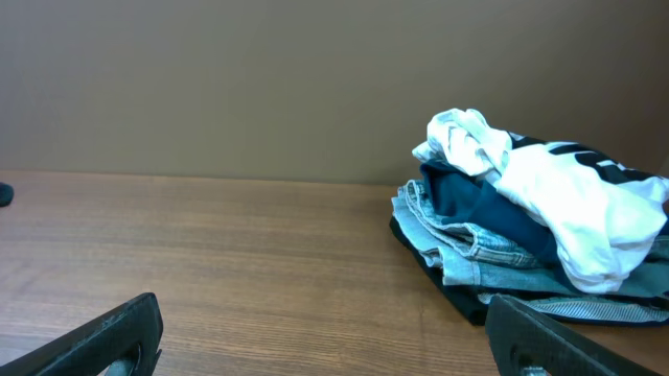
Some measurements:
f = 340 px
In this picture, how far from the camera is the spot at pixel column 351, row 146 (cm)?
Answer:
60.8 cm
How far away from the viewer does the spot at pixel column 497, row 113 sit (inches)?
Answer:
22.1 in
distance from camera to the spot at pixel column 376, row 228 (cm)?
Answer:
49.2 cm
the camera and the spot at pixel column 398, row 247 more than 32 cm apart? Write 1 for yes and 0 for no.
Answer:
1
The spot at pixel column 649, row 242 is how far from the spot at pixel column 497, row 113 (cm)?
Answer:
32.3 cm
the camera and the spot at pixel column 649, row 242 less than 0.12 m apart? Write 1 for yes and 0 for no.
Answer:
0
